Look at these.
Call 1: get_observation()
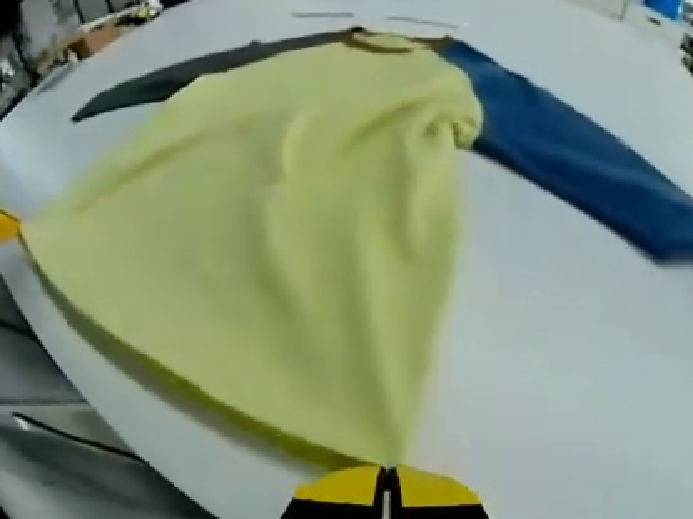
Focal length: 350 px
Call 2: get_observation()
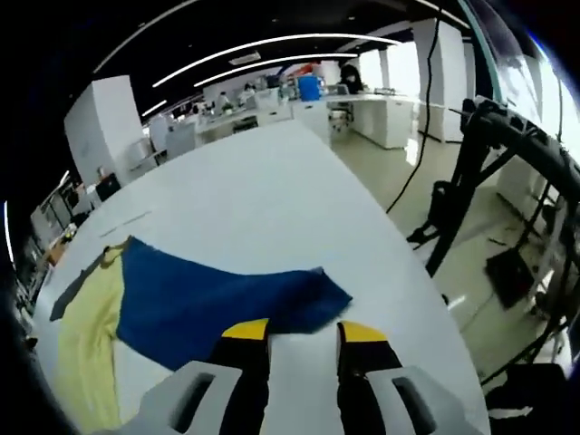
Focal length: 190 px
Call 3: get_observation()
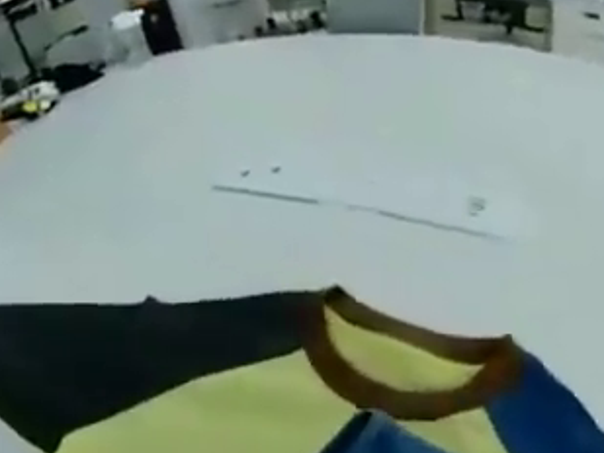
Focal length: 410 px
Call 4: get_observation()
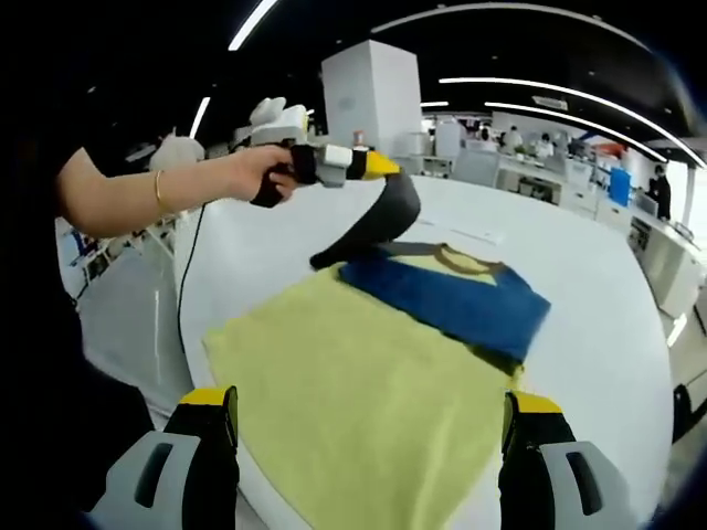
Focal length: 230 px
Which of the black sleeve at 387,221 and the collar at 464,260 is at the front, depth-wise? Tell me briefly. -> The black sleeve.
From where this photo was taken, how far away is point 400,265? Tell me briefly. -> Close to 390 mm.
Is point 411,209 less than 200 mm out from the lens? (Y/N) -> N
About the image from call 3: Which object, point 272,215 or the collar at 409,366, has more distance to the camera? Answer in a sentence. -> It would be point 272,215.
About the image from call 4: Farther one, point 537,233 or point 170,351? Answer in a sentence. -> The more distant is point 537,233.
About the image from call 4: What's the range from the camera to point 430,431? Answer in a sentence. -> Its depth is about 169 mm.
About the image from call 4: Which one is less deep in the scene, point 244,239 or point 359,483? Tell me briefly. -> Closer: point 359,483
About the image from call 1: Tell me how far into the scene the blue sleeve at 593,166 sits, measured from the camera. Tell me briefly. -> Estimated at 208 mm.
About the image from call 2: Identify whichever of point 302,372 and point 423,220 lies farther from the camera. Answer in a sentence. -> My answer is point 423,220.
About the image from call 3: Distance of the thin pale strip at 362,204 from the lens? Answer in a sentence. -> It's roughly 360 mm from the lens.
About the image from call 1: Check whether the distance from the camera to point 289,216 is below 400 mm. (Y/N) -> Y
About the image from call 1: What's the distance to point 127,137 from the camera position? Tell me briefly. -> Maybe 327 mm.
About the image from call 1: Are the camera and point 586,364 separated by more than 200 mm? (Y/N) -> N
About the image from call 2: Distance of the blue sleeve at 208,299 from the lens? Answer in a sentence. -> The depth is 169 mm.
